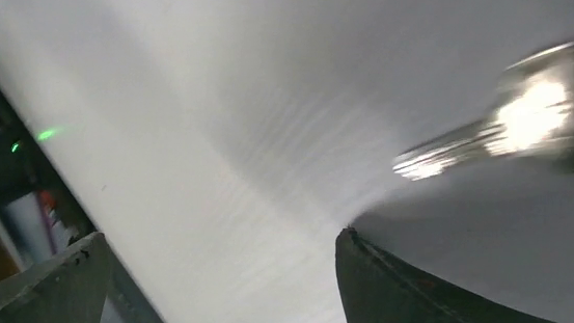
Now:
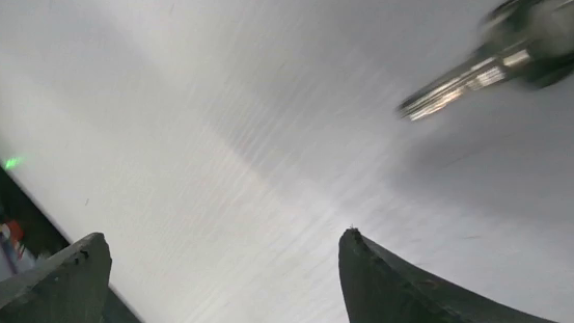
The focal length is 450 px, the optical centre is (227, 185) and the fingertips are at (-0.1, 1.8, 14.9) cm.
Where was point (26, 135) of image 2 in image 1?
[53, 112]
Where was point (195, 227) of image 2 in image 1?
[198, 233]
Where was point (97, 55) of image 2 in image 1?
[105, 48]
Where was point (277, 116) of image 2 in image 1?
[272, 141]
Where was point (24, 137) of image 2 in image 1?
[51, 114]
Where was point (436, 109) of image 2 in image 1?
[435, 173]
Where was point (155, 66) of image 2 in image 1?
[156, 68]
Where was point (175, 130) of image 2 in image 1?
[178, 135]
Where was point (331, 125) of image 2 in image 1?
[326, 163]
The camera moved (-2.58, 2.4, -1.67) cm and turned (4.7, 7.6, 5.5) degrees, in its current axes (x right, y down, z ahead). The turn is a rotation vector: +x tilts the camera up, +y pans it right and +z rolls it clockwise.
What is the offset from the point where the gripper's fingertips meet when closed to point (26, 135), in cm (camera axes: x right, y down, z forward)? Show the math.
Same point in image 1: (53, 112)
Lens distortion: small
Without the rotation = (53, 112) rotated by (-4.7, -7.6, -5.5) degrees = (-23, 167)
Parallax in x = -23 - 26 = -49 px
Pixels from centre = -23 - 227 = -250 px
Depth = (focal length * move right - pixels from centre * move ahead) / parallax = (450 * (-2.58) - (-250) * (-1.67)) / (-49) = (-1161 - 417.5) / (-49) = -1578.5 / (-49) = 32.2 cm
Right of the camera = (x - centre x) * depth / focal length = (26 - 227) * 32.2 / 450 = -14.4 cm
Down from the camera = (y - centre y) * depth / focal length = (135 - 185) * 32.2 / 450 = -3.6 cm
From the fingertips = (right, down, depth) - fingertips = (-14.4, -3.6, 32.2) - (-0.1, 1.8, 14.9) = (-14.3, -5.4, 17.3) cm
Between the fingers? no
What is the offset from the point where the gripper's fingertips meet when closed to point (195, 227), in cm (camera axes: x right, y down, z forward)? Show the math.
Same point in image 1: (198, 233)
Lens distortion: small
Without the rotation = (198, 233) rotated by (-4.7, -7.6, -5.5) degrees = (143, 277)
Parallax in x = 143 - 195 = -52 px
Pixels from centre = 143 - 227 = -84 px
Depth = (focal length * move right - pixels from centre * move ahead) / parallax = (450 * (-2.58) - (-84) * (-1.67)) / (-52) = (-1161 - 140.28) / (-52) = -1301.28 / (-52) = 25.0 cm
Right of the camera = (x - centre x) * depth / focal length = (195 - 227) * 25.0 / 450 = -1.8 cm
Down from the camera = (y - centre y) * depth / focal length = (227 - 185) * 25.0 / 450 = 2.3 cm
From the fingertips = (right, down, depth) - fingertips = (-1.8, 2.3, 25.0) - (-0.1, 1.8, 14.9) = (-1.7, 0.5, 10.1) cm
Between the fingers? no
